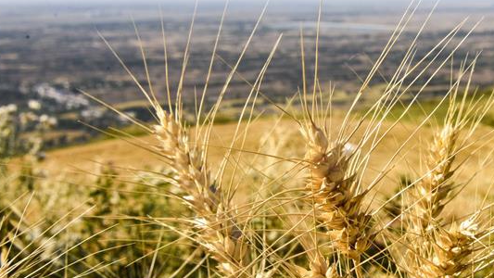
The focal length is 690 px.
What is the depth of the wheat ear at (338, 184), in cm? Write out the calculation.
Edges: (304, 123), (360, 257)
Real size: about 7.0 cm
Size in the image = sqrt((360 - 304)^2 + (257 - 123)^2) = 145 px
Depth = focal length * real size / size in the image = 690 * 7.0 / 145 = 33.3 cm
